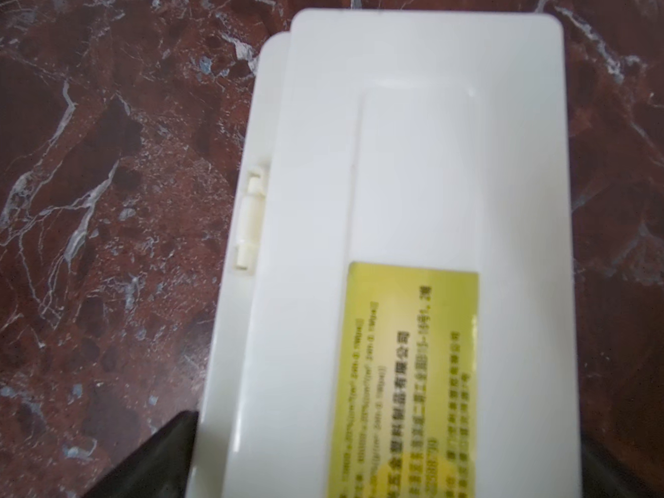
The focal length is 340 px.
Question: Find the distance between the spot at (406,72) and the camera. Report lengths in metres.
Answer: 0.090

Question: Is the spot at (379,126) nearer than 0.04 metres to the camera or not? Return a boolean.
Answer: false

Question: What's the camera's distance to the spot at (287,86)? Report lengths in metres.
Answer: 0.095

